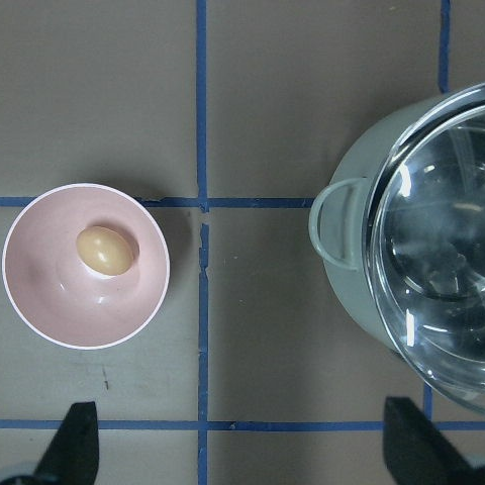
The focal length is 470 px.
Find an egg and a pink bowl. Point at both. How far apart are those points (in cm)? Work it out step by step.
Egg: pixel (102, 248), depth: about 44.5 cm
Pink bowl: pixel (78, 308), depth: about 46.8 cm
Gap across the image: about 6.7 cm
Depth gap = 46.8 - 44.5 = 2.3 cm
Straight-line distance = sqrt(gap across the image^2 + depth gap^2) = sqrt(6.7^2 + 2.3^2) = 7.1 cm
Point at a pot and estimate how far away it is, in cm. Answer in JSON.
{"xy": [414, 226], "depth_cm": 44.5}
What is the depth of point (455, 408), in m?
0.499
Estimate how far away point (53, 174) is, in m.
0.481
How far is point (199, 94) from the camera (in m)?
0.474
